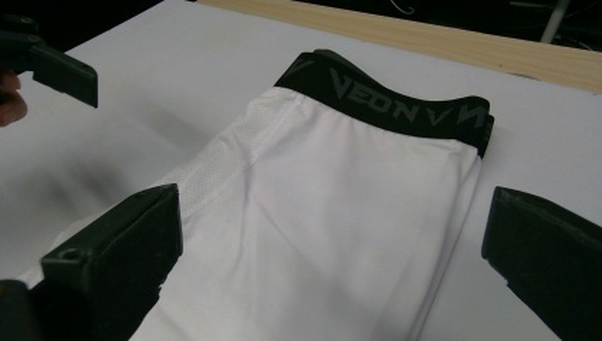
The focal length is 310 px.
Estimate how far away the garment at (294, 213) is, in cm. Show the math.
Actual span ~ 19.5 cm
Endpoints: (167, 177), (448, 257)
Span in the image = sqrt((448 - 167)**2 + (257 - 177)**2) = 292 px
Depth = focal length * actual span / span in the image = 310 * 19.5 / 292 = 20.7 cm
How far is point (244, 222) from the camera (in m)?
0.198
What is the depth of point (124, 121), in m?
0.308
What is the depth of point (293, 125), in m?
0.218
